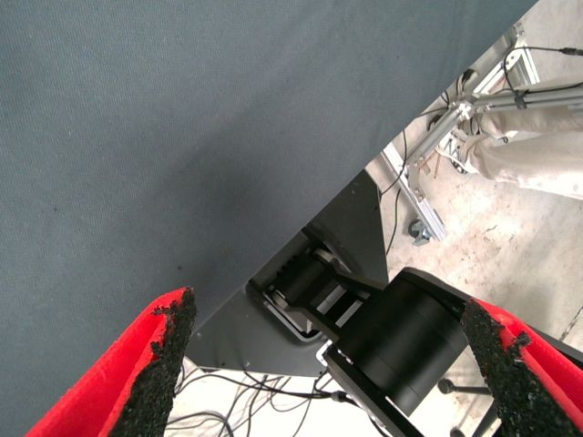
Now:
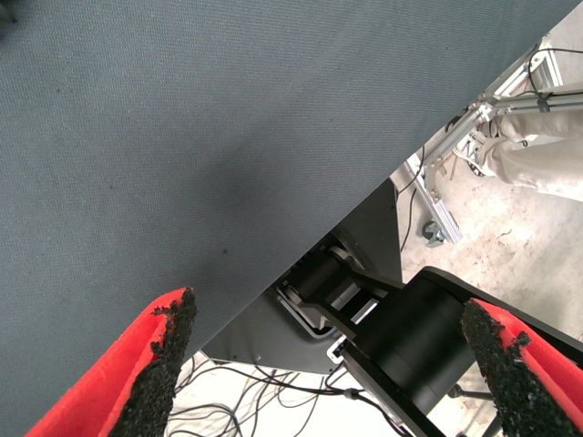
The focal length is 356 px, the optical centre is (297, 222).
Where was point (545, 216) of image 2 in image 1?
[528, 210]
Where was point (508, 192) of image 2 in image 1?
[491, 188]
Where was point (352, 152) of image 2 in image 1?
[306, 163]
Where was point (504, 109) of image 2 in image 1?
[483, 107]
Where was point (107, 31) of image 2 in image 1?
[41, 52]
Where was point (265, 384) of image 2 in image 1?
[256, 390]
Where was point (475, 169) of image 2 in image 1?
[458, 167]
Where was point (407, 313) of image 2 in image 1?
[387, 315]
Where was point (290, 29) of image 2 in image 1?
[234, 44]
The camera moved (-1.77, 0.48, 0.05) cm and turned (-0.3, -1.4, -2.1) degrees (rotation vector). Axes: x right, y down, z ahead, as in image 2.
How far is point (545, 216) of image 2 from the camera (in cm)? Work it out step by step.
Same point in image 1: (528, 210)
Lens distortion: small
Corrected for the turn = (528, 210) rotated by (0.3, 1.4, 2.1) degrees = (541, 217)
Parallax in x = 541 - 545 = -4 px, too small to triangulate
Depth by eye ≈ 173.6 cm
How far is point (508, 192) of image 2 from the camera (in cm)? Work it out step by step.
Same point in image 1: (491, 188)
Lens distortion: small
Corrected for the turn = (491, 188) rotated by (0.3, 1.4, 2.1) degrees = (504, 193)
Parallax in x = 504 - 508 = -4 px, too small to triangulate
Depth by eye ≈ 159.2 cm
